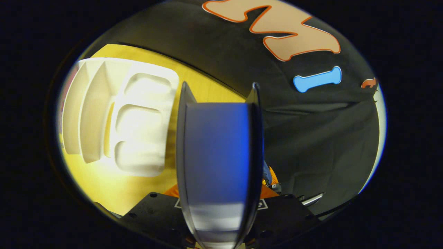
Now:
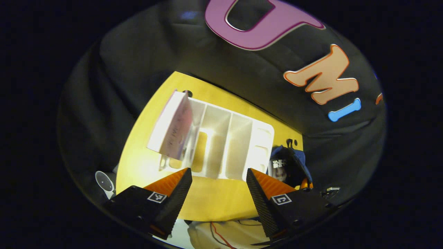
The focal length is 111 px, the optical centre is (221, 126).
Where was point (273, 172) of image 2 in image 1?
hidden
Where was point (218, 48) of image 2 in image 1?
out of view
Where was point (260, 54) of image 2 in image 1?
out of view
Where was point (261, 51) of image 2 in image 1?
out of view
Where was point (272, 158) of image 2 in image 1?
hidden
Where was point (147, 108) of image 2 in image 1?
out of view
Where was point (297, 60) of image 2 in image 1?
out of view
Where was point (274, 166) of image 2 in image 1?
hidden
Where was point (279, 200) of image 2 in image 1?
on the gripper
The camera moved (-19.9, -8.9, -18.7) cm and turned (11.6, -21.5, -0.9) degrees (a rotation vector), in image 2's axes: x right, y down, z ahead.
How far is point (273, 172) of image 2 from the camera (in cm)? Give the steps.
Same point in image 1: hidden, so can't triangulate
Depth by eye ≈ 51.6 cm
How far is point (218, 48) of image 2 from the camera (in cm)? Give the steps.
Same point in image 1: out of view, so can't triangulate
Depth by eye ≈ 30.2 cm
